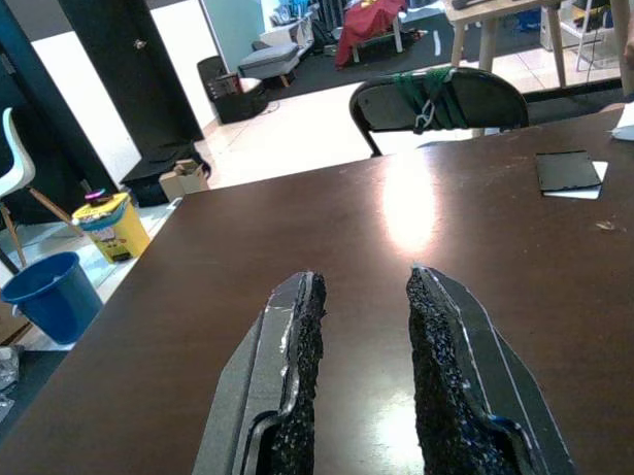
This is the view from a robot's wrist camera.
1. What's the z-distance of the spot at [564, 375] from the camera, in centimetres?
28.3 centimetres.
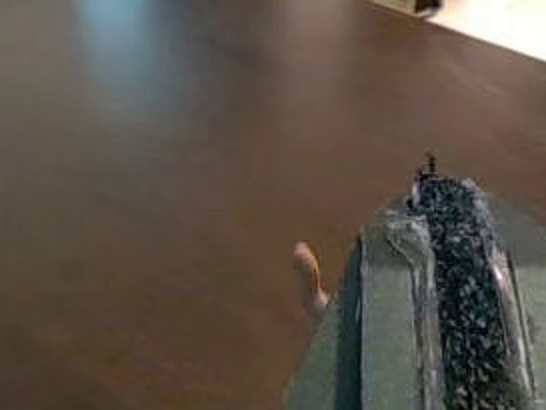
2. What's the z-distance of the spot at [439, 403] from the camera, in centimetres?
7.2 centimetres.
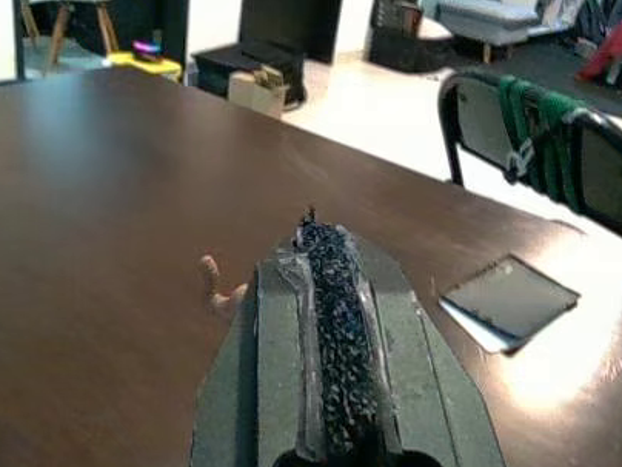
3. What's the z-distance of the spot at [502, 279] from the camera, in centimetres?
44.2 centimetres.
